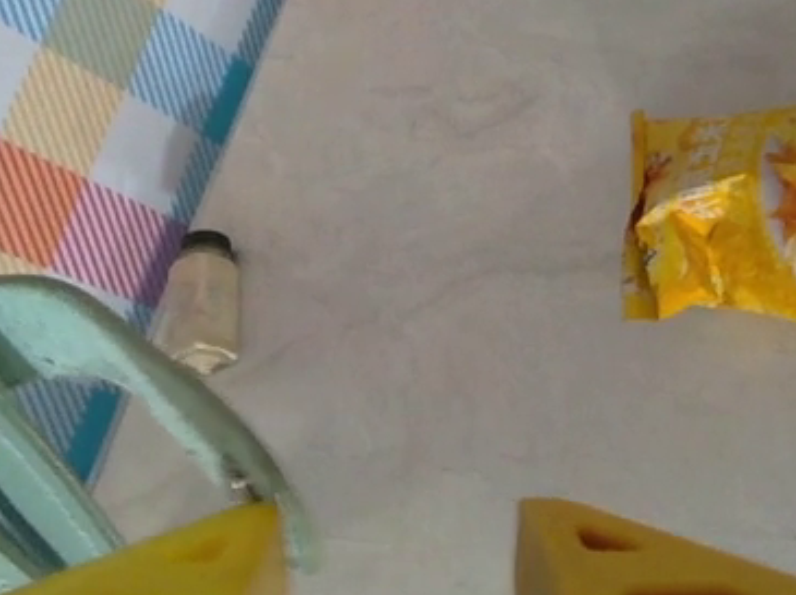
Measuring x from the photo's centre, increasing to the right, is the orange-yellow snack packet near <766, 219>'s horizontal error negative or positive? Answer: positive
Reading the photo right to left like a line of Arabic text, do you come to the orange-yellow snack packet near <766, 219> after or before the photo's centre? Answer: before
